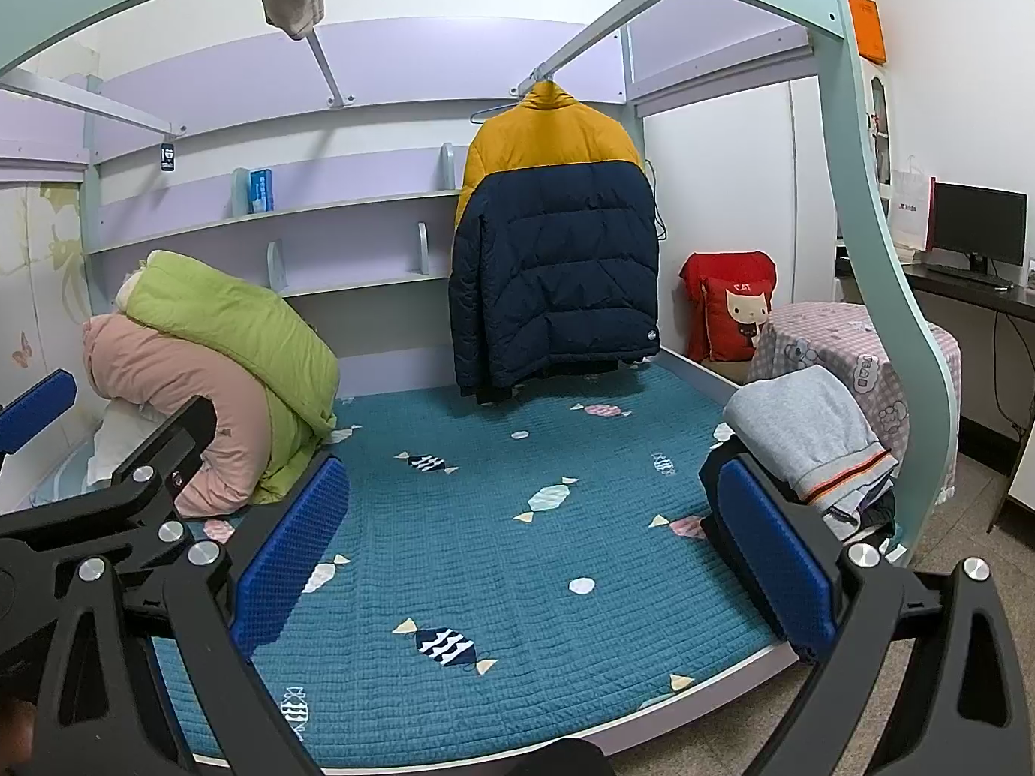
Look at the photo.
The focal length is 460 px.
Operator: I need the width of the dark garment at x=558, y=251.
Robot: About 52.4 centimeters
Operator: Which is closer to the camera if you compare the dark garment at x=558, y=251 and the grey garment at x=799, y=423?
Robot: The grey garment
Operator: The red bag at x=732, y=268 is how far from the camera?
Robot: About 158.5 centimeters
